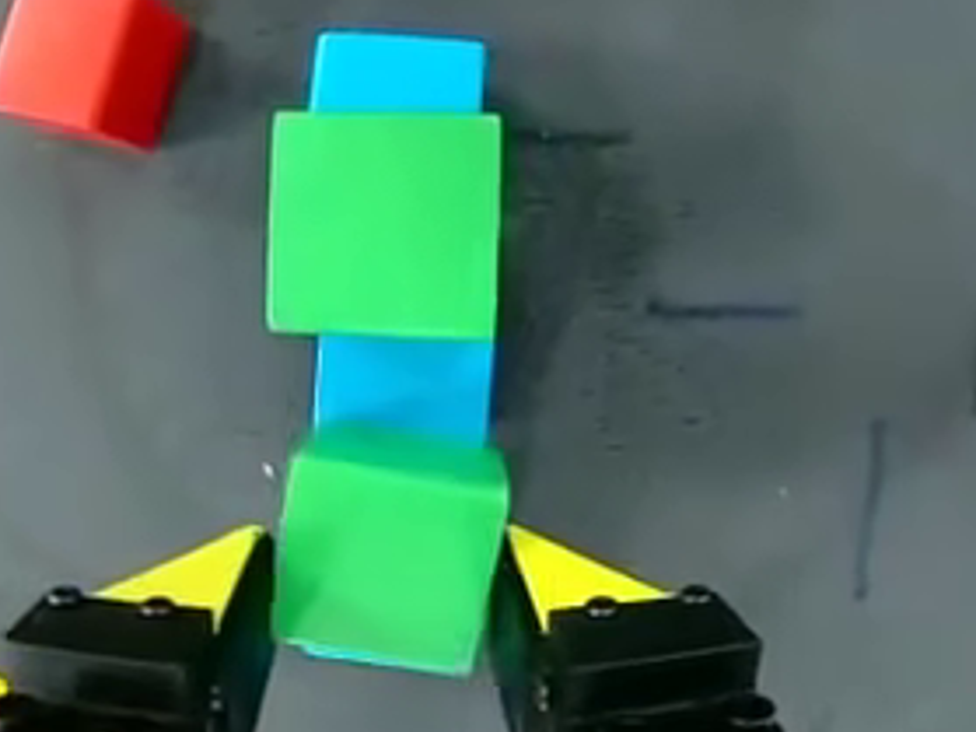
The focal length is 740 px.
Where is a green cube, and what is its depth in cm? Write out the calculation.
Position in the image: (379, 197)
Endpoints: (272, 221), (499, 227)
Size in the image = sqrt((499 - 272)^2 + (227 - 221)^2) = 227 px
Physical size: about 3.0 cm
Depth = focal length * physical size / size in the image = 740 * 3.0 / 227 = 9.8 cm
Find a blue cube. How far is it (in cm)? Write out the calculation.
Position in the image: (365, 68)
Endpoints: (316, 71), (484, 71)
Size in the image = 484 - 316 = 168 px
Physical size: about 2.9 cm
Depth = focal length * physical size / size in the image = 740 * 2.9 / 168 = 12.8 cm
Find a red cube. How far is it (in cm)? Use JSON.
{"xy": [92, 47], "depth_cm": 12.9}
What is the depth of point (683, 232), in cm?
14.9
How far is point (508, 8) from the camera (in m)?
0.152
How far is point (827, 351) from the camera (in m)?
0.146
